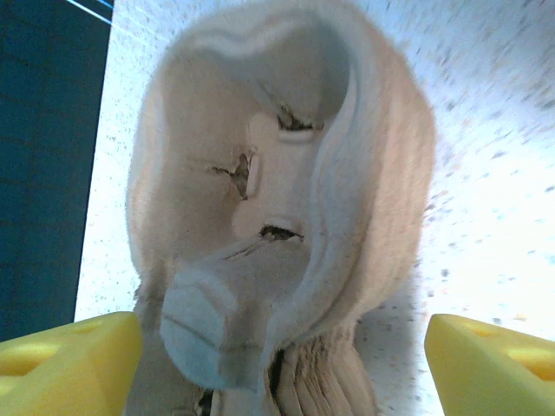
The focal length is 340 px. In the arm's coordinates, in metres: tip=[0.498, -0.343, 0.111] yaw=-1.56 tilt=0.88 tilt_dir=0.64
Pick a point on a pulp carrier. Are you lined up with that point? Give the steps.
Pulp carrier: pixel (277, 191)
Where the gripper would land if it went straight down: (282, 331)
Offset right in the picture: about -0.026 m
Offset up in the picture: about 0.050 m
Picture right, in the arm's axes = (cos(yaw), sin(yaw)) = (cos(-1.56), sin(-1.56)) = (0.011, -1.000)
Picture up, in the arm's axes = (-sin(yaw), cos(yaw)) = (1.000, 0.011)
Move = offset right * picture right + offset up * picture up = -0.026 * (0.011, -1.000) + 0.050 * (1.000, 0.011) = (0.050, 0.027) m
Goal = tip + move = (0.498, -0.343) + (0.050, 0.027) = (0.548, -0.316) m
Length of the move = sqrt(0.050^2 + 0.027^2) = 0.057 m
Lined up (within 0.02 m)? 0.057 >= 0.02, so no
